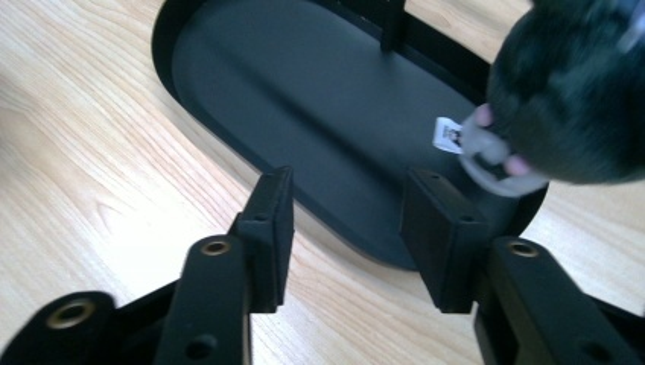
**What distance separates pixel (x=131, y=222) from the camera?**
roughly 233 mm

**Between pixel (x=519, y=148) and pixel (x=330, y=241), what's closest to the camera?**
pixel (x=519, y=148)

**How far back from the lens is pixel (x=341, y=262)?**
roughly 219 mm

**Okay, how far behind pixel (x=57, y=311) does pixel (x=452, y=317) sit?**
roughly 151 mm

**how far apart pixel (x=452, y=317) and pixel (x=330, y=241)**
roughly 90 mm

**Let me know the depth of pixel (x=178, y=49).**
roughly 268 mm

